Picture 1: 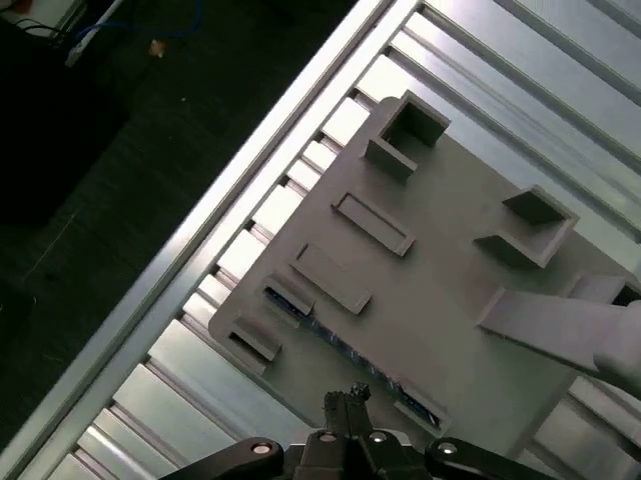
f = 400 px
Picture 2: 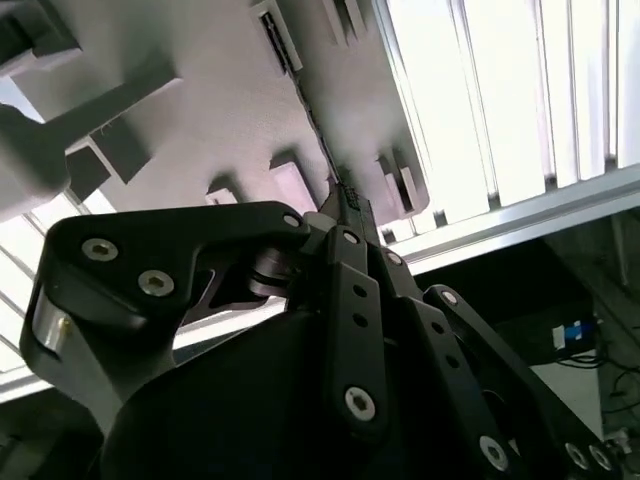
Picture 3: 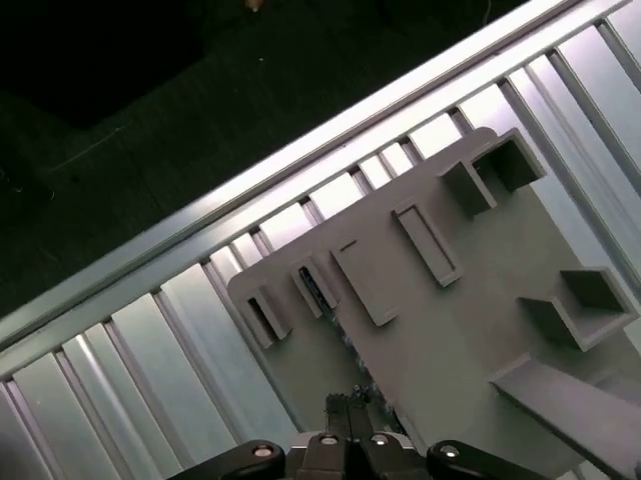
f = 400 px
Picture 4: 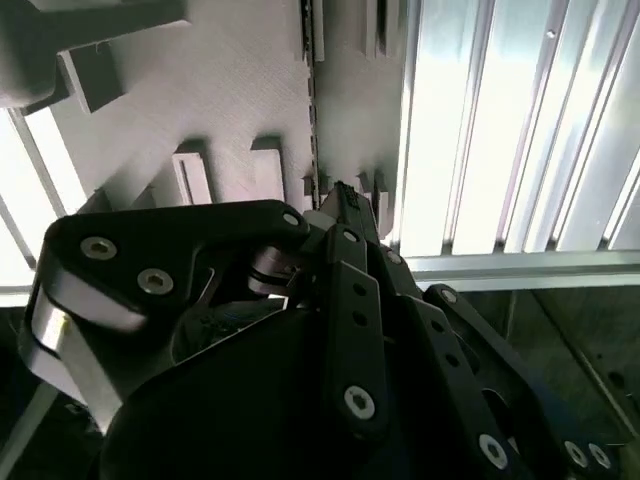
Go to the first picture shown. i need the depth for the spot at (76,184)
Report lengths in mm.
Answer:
1123 mm
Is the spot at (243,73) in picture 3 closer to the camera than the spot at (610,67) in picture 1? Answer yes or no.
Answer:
no
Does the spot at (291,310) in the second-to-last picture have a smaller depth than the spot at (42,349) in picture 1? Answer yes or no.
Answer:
yes
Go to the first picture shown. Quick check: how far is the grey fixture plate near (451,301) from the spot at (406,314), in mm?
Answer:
31 mm
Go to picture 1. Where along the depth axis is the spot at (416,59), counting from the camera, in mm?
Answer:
282 mm
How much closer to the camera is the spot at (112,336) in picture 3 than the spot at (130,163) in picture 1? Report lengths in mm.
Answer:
845 mm
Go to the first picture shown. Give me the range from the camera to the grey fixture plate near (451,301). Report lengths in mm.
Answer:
266 mm
